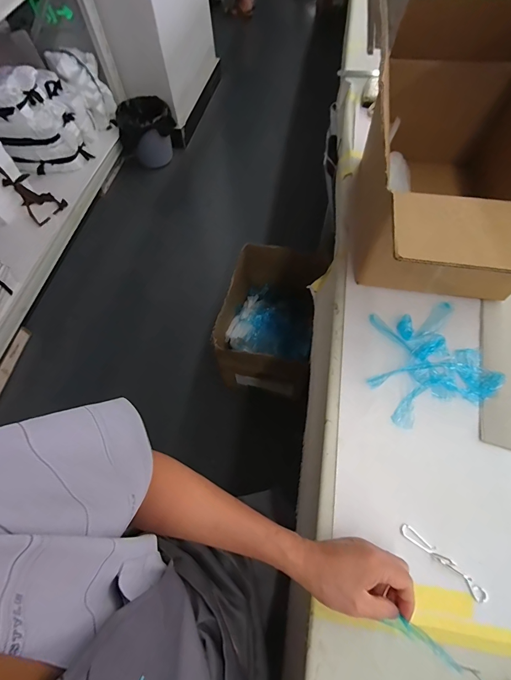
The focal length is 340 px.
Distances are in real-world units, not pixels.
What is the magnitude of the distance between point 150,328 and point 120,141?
111.3cm

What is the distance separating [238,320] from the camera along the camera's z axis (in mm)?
1225

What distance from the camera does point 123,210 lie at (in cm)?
197.5

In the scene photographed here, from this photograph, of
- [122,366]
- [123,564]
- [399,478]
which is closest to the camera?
[123,564]

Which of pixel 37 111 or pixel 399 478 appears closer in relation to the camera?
pixel 399 478

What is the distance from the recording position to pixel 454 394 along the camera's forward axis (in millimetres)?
499

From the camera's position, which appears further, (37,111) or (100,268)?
(100,268)

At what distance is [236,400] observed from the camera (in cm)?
125.0

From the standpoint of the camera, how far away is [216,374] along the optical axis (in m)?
1.257

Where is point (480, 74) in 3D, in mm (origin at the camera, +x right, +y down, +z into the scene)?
(401, -474, 597)

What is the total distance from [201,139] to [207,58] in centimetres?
52.2

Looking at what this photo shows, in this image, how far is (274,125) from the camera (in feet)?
6.686

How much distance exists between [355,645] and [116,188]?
7.079 ft

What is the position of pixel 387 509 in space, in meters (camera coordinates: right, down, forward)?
(0.169, 0.217, 0.428)

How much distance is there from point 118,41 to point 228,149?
0.707 metres

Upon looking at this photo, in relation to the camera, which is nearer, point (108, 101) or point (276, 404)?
point (276, 404)

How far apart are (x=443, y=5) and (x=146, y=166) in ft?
5.718

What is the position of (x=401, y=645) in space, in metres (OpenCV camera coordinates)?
(0.158, 0.331, 0.363)

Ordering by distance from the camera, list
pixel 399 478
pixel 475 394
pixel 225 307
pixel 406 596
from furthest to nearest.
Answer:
1. pixel 225 307
2. pixel 475 394
3. pixel 399 478
4. pixel 406 596

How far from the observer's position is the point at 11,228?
1481mm

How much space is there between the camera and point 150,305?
1.434m

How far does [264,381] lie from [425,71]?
0.921m

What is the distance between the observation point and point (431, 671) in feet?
1.159
